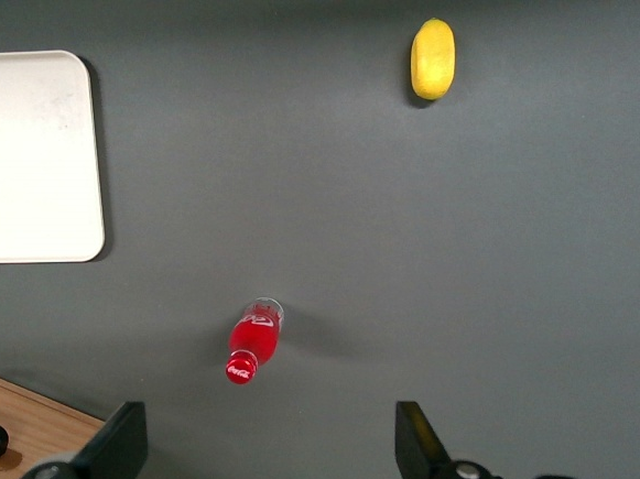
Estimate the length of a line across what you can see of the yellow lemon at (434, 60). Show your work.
True size ≈ 5.1 cm
Edge pixels: (410, 60), (455, 60)
Apparent size = 455 - 410 = 45 px
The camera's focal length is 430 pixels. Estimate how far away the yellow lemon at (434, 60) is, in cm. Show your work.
Distance from the camera = focal length · true size / apparent size = 430 · 5.1 / 45 = 48.7 cm
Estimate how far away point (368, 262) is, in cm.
56.8
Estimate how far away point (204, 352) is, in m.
0.60
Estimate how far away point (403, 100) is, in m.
0.53
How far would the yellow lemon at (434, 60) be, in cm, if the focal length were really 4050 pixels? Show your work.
Distance from the camera = focal length · true size / apparent size = 4050 · 5.1 / 45 = 459.0 cm
